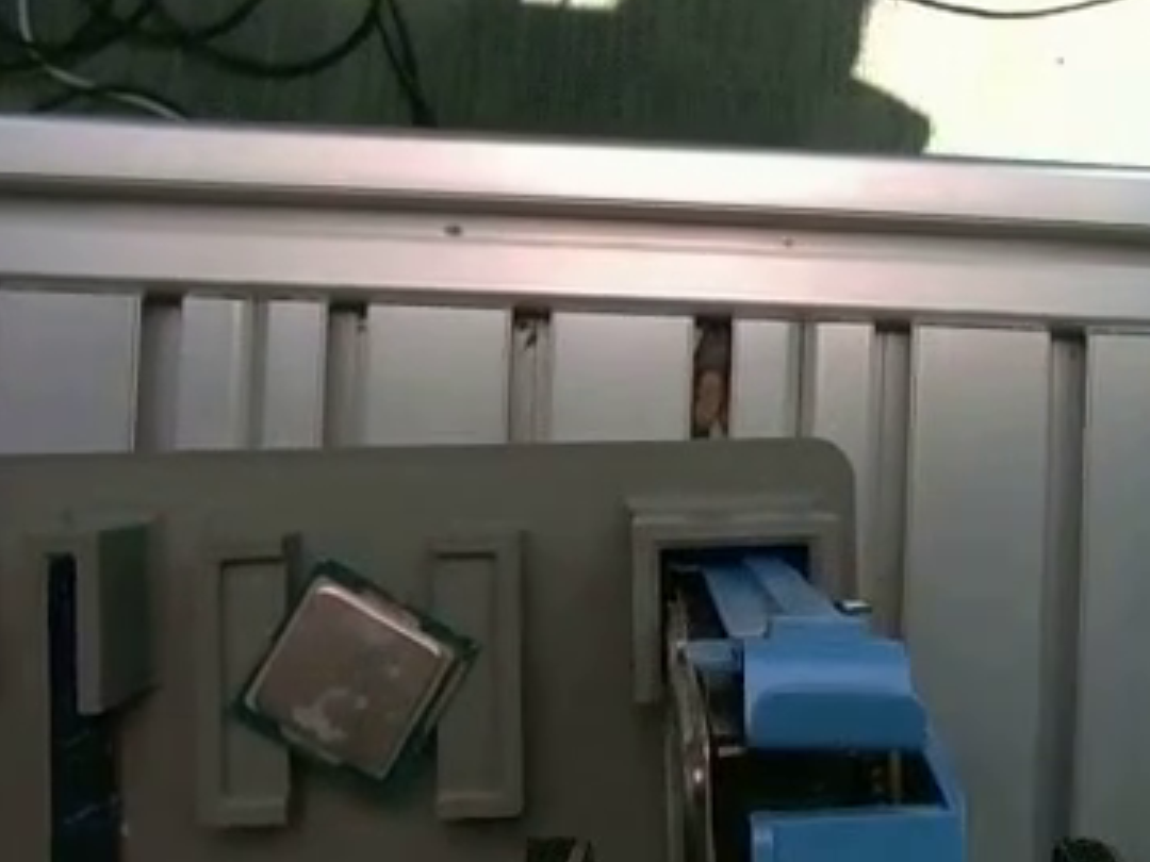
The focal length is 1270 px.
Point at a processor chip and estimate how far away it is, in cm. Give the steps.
Location: (356, 678)
Edge pixels: (276, 633), (434, 723)
Span in the image = sqrt((434 - 276)**2 + (723 - 633)**2) = 182 px
Real span ~ 3.7 cm
Distance from the camera = focal length * real span / span in the image = 1270 * 3.7 / 182 = 25.8 cm
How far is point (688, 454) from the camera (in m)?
0.273
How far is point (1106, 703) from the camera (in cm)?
28.6
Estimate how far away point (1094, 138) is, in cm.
116.5
